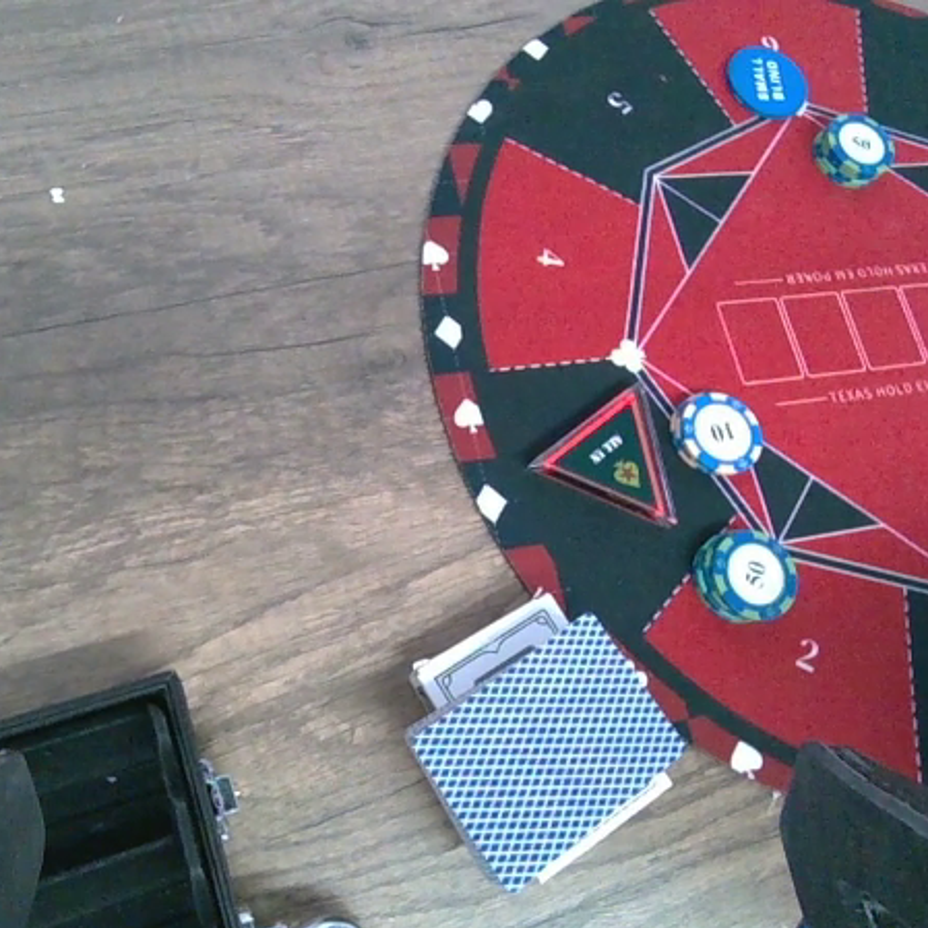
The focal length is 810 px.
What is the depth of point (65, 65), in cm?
39.1
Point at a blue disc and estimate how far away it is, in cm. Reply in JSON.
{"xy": [765, 79], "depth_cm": 45.8}
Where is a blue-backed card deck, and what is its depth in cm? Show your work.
Pixel: (548, 749)
Opposite edges: (451, 821), (646, 692)
Span in the image = √((646 − 451)² + (821 − 692)²) = 234 px
Actual span ≈ 8.7 cm
Depth = focal length × actual span / span in the image = 810 × 8.7 / 234 = 30.1 cm
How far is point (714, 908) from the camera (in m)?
0.321
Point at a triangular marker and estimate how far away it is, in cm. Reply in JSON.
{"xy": [608, 455], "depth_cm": 36.7}
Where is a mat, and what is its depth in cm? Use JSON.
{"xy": [813, 414], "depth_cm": 39.7}
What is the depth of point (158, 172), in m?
0.381
